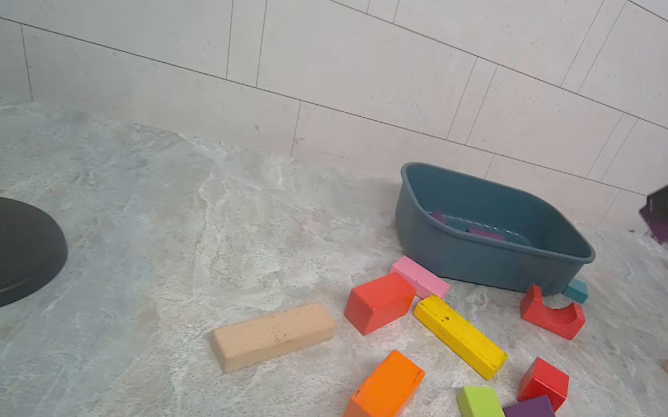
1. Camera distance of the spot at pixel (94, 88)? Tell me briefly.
The distance from the camera to the spot at pixel (94, 88) is 59.1 cm.
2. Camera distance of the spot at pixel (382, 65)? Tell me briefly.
The distance from the camera to the spot at pixel (382, 65) is 62.1 cm.
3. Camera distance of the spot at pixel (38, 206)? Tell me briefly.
The distance from the camera to the spot at pixel (38, 206) is 40.3 cm.
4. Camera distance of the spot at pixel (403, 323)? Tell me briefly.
The distance from the camera to the spot at pixel (403, 323) is 37.5 cm.
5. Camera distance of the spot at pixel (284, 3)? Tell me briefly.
The distance from the camera to the spot at pixel (284, 3) is 57.1 cm.
